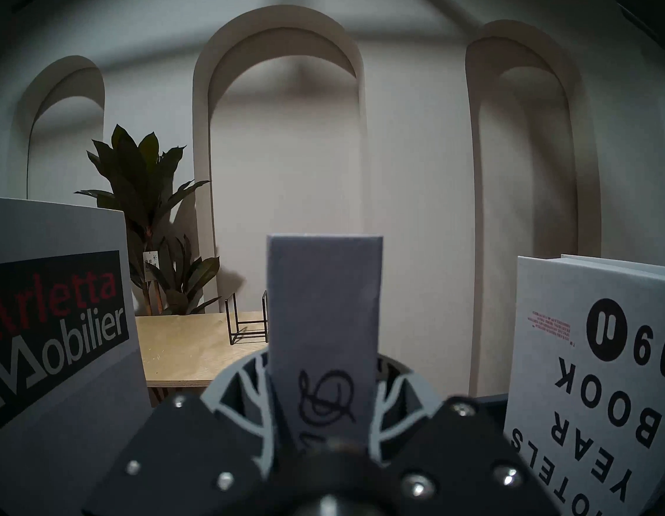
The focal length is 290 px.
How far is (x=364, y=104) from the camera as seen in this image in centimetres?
130.2

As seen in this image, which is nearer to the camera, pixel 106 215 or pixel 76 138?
pixel 106 215

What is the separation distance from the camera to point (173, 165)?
1.10 metres

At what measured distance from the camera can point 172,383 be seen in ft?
2.05

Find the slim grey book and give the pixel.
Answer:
(323,304)

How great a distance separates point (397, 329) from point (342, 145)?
3.139ft

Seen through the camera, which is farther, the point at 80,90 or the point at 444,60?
the point at 80,90

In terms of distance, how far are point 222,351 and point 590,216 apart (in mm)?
1938

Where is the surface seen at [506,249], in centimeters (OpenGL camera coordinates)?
(96.1, 4.9, -152.9)

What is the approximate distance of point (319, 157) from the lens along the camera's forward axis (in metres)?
1.46

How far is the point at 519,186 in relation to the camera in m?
1.51

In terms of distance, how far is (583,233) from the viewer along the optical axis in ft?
4.83

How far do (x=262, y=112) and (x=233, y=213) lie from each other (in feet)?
1.77

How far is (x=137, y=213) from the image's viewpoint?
3.536 ft

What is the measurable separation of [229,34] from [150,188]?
89.6 centimetres

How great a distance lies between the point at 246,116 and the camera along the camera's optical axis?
143.1 cm

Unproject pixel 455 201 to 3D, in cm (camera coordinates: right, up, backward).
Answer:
(56.8, 26.1, -130.7)

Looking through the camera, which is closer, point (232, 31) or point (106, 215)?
point (106, 215)
